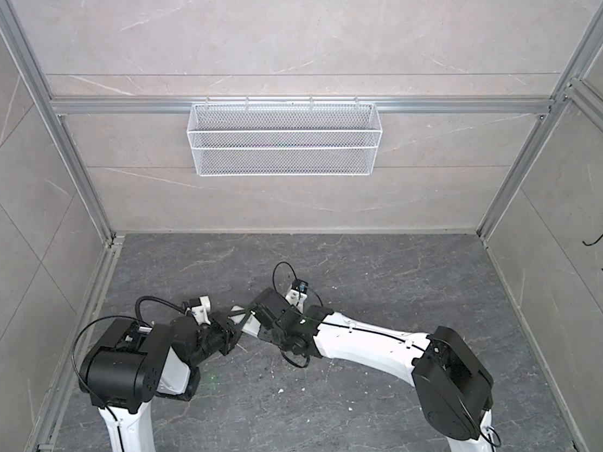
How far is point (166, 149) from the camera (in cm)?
103.8
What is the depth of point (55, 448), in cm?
83.4
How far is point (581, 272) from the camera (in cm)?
91.3
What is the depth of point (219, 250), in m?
1.19
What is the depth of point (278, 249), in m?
1.20
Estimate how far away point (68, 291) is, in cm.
105.3
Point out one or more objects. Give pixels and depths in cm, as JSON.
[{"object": "white wire mesh basket", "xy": [333, 142], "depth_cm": 90.2}]
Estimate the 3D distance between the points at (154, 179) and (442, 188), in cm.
82.6
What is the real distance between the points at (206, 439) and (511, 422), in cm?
66.4
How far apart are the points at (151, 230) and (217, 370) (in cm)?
54.7
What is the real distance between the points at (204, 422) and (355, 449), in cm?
33.1
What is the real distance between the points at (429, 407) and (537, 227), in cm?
75.9
